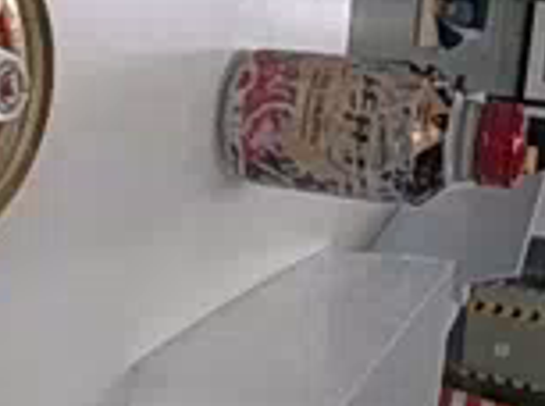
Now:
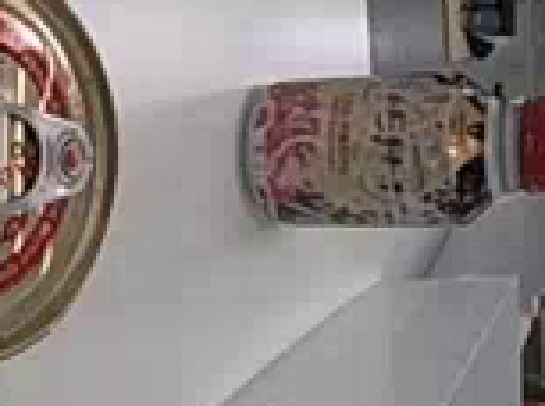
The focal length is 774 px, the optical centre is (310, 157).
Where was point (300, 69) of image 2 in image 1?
[282, 39]
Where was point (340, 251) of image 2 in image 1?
[297, 214]
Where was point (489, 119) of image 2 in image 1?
[453, 112]
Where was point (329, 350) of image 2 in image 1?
[274, 304]
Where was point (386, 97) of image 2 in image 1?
[362, 79]
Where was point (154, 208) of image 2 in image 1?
[137, 150]
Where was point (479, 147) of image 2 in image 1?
[440, 137]
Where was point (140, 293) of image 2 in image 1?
[114, 226]
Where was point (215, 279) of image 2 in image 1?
[181, 223]
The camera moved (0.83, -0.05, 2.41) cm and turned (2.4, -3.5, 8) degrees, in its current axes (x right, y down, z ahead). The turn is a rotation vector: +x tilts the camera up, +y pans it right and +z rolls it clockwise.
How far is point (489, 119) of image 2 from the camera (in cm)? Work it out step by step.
Match in image 1: (453, 112)
Lens distortion: small
With the camera's turn undone = (453, 112) rotated by (-2.4, 3.5, -8) degrees = (496, 121)
Disparity in x = 496 - 489 = 7 px, too small to triangulate
Estimated depth ≈ 30.8 cm
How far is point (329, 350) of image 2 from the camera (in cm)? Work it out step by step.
Match in image 1: (274, 304)
Lens distortion: small
With the camera's turn undone = (274, 304) rotated by (-2.4, 3.5, -8) degrees = (344, 338)
Disparity in x = 344 - 329 = 15 px
Pixels from centre = 344 - 310 = 34 px
Depth = (focal length * move right - pixels from centre * move ahead) / disparity = (774 * 0.83 - 34 * 2.41) / 15 = (642.42 - 81.94) / 15 = 560.48 / 15 = 37.4 cm
